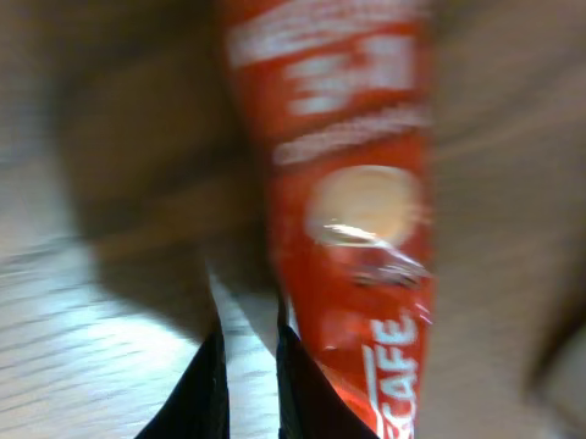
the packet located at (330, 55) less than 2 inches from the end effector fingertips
no
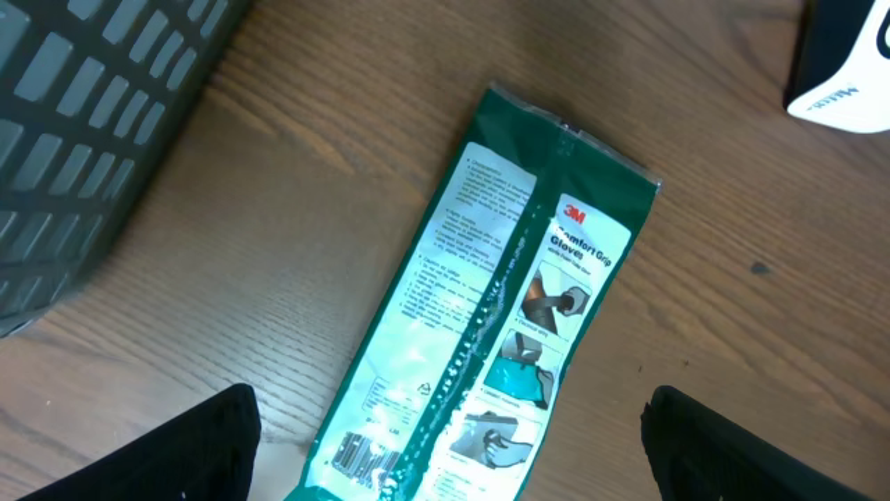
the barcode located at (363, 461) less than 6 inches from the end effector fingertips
no
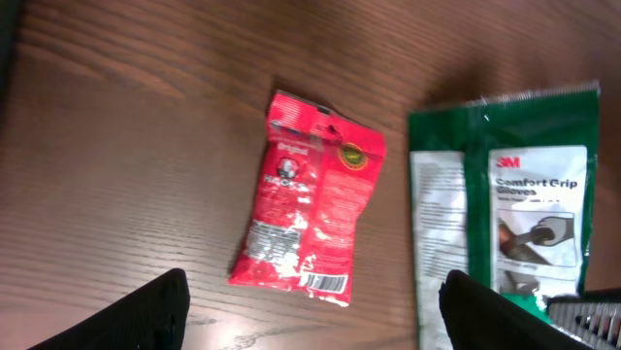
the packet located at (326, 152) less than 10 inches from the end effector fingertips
yes
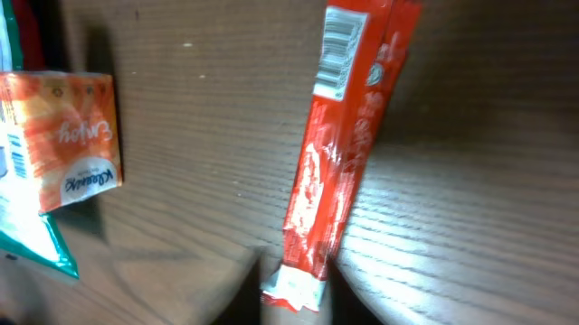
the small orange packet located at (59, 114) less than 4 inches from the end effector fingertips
no
